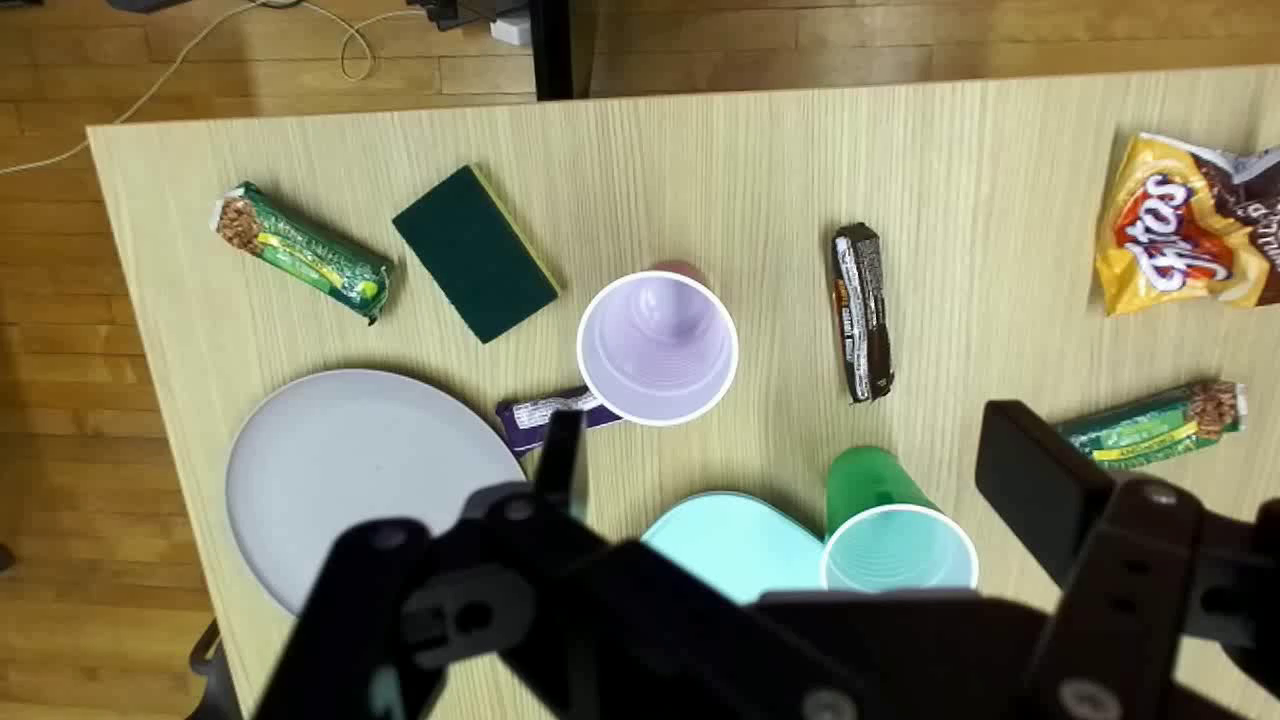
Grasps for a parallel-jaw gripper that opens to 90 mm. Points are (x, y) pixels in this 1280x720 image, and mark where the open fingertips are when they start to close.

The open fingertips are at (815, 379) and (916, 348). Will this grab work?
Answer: Yes

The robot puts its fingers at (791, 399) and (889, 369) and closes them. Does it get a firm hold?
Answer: No

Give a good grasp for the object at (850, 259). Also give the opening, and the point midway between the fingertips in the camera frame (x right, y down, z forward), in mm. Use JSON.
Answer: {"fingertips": [[820, 318], [896, 305]], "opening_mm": 51, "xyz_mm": [148, -34, 507]}

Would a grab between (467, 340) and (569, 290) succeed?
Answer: No

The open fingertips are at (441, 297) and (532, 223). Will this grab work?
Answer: Yes

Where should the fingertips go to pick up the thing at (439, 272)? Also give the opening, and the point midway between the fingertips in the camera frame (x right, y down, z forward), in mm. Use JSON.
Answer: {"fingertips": [[435, 288], [531, 220]], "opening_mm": 90, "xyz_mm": [-117, -76, 528]}

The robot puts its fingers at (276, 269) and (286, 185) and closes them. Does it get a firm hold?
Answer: Yes

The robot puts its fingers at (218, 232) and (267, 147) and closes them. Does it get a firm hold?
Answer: No

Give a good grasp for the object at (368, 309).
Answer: [[295, 281], [328, 212]]

